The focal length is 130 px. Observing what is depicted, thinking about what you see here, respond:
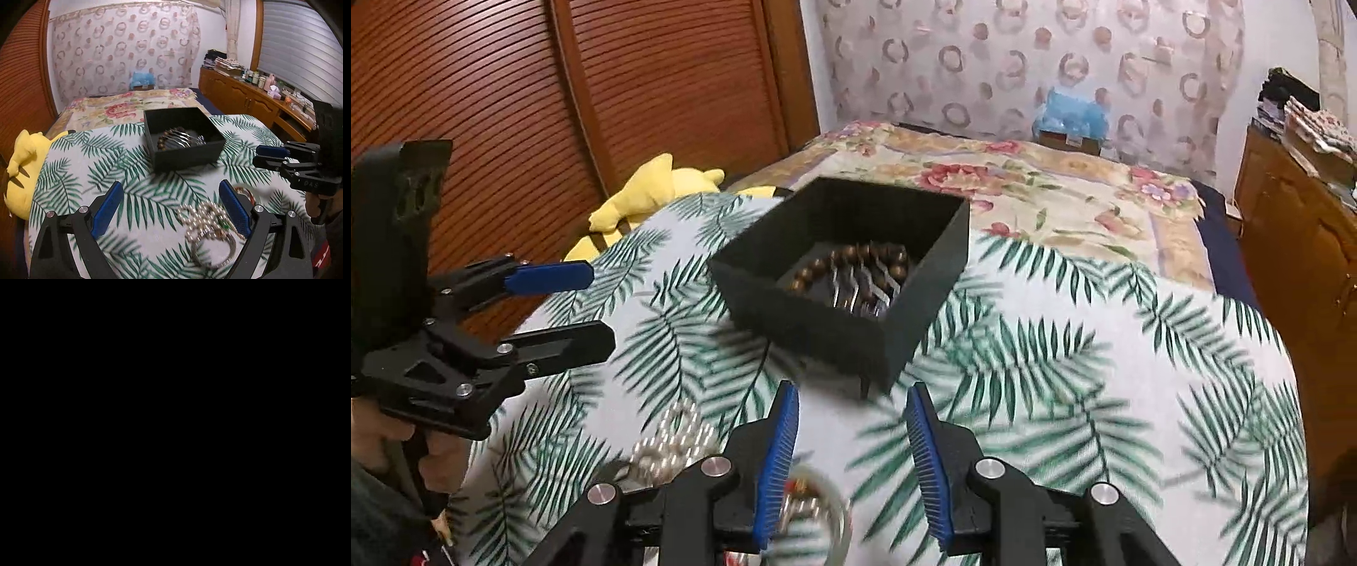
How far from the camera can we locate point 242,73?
147.9 cm

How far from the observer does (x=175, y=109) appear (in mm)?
289

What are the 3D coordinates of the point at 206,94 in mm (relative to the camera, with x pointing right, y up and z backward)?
(585, 857, -2020)

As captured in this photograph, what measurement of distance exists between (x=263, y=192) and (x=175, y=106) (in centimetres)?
102.2

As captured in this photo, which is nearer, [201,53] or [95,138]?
[95,138]

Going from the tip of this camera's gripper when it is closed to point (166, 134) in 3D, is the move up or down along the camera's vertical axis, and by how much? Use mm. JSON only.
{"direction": "up", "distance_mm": 60}

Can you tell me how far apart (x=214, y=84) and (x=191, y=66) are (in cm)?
51.0

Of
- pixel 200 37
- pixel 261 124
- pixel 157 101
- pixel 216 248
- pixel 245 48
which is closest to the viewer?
pixel 216 248

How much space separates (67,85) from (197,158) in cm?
224.4

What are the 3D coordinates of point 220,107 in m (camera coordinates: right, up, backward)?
(0.715, 0.558, -1.762)

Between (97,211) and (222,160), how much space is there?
245mm

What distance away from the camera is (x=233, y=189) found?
0.094m

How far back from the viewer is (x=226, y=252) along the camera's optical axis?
0.420 feet

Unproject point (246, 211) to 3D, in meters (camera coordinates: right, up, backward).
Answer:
(0.049, -0.043, -0.068)

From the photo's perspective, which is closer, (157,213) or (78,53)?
(157,213)

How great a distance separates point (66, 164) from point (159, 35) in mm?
2077

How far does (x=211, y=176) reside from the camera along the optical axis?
0.749ft

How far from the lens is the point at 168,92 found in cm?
133.6

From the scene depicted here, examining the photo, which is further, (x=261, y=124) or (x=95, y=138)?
(x=261, y=124)

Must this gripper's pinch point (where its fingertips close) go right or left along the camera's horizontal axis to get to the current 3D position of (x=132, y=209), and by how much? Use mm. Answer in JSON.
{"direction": "left", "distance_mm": 57}

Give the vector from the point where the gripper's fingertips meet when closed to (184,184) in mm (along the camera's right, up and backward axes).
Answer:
(22, -30, -83)

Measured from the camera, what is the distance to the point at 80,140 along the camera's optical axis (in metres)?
0.273

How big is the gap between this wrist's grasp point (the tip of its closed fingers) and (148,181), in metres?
0.094

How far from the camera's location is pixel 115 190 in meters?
0.098

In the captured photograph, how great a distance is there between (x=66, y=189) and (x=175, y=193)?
0.201m

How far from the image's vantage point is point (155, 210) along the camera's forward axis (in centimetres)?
17.6

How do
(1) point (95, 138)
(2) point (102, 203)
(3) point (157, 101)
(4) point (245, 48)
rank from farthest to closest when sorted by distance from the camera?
(4) point (245, 48), (3) point (157, 101), (1) point (95, 138), (2) point (102, 203)
